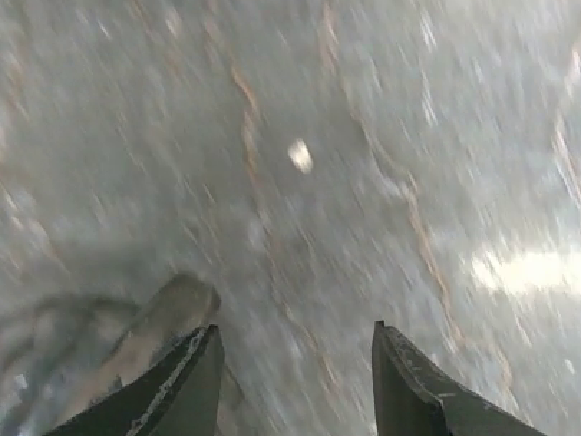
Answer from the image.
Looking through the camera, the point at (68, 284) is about 21.9 cm away.
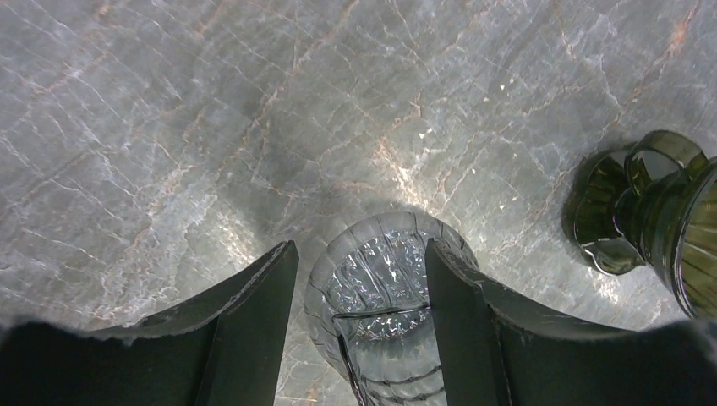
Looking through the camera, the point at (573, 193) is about 25.6 cm away.
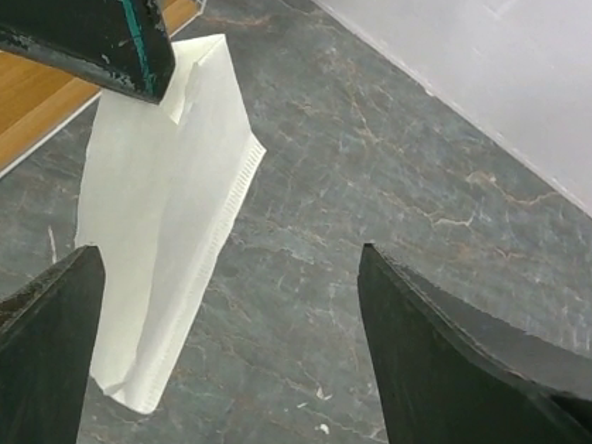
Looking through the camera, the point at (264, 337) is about 47.7 cm away.
